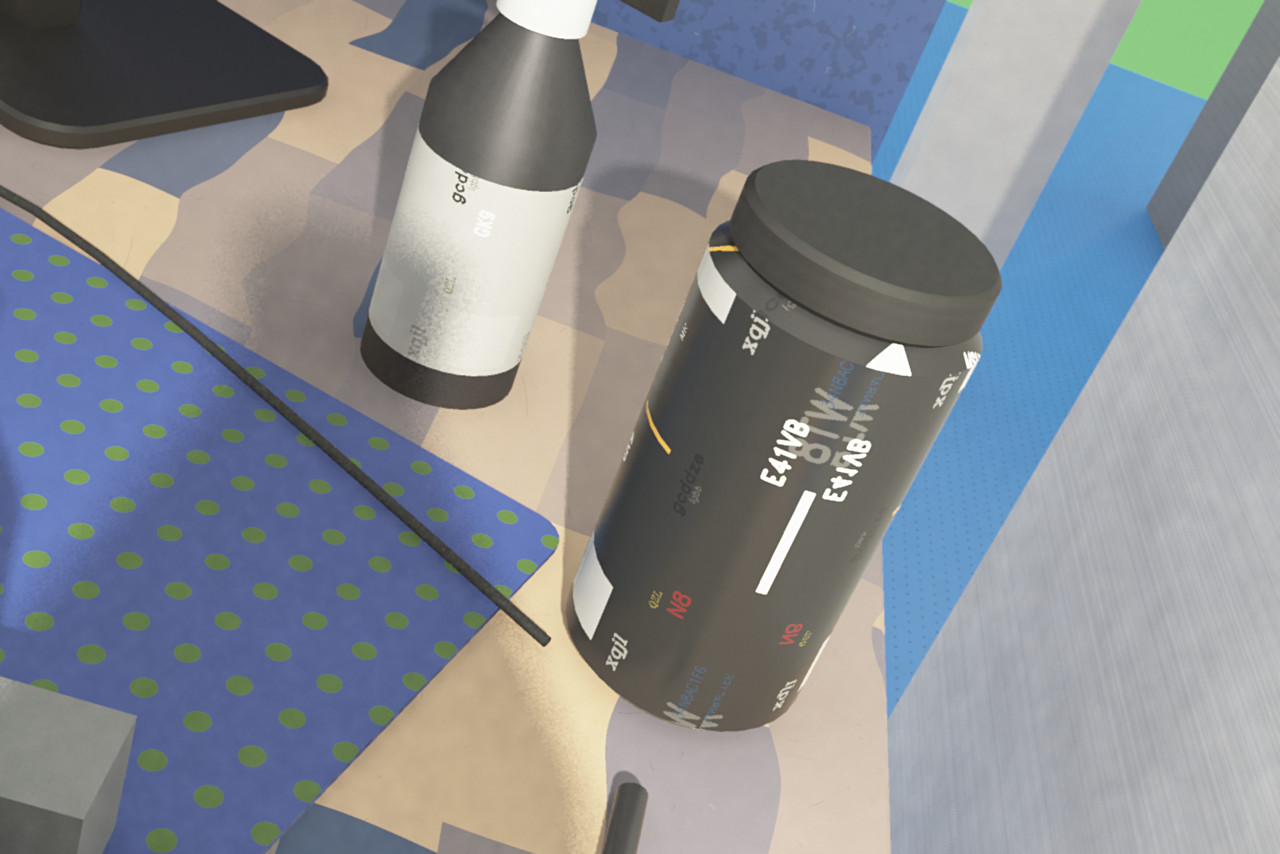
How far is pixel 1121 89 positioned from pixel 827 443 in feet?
14.205

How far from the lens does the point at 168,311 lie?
501mm

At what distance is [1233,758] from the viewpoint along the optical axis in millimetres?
667

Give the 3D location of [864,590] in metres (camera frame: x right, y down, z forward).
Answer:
(0.078, 0.057, 0.511)

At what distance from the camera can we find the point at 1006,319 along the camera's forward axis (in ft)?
8.733

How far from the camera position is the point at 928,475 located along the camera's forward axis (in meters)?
2.108

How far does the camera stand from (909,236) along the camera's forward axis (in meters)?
0.373

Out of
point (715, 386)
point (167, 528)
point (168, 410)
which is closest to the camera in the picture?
point (715, 386)

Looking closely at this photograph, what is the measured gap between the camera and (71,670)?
1.202 feet

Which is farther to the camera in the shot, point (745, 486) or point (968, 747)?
point (968, 747)

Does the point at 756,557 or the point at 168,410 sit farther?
the point at 168,410

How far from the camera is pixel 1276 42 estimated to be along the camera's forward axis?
3054mm

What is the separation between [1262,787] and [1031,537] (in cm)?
39.1

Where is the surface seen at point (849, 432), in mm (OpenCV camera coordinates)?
(52, 1, 362)

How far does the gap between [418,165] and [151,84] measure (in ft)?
0.675

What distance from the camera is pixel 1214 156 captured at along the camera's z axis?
10.391 ft

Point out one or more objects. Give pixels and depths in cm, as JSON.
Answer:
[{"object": "bottle", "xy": [483, 208], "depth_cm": 47.5}]

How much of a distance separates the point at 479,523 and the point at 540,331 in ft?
0.443
